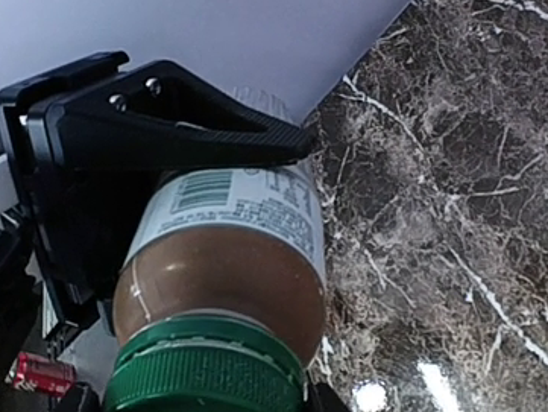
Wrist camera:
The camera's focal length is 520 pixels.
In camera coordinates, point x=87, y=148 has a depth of 0.15 m.
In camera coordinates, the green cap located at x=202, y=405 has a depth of 0.08 m.
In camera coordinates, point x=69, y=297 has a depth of 0.19 m.
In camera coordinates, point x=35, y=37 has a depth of 0.50 m.
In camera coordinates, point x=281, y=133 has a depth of 0.16 m.
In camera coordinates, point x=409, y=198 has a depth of 0.48 m.
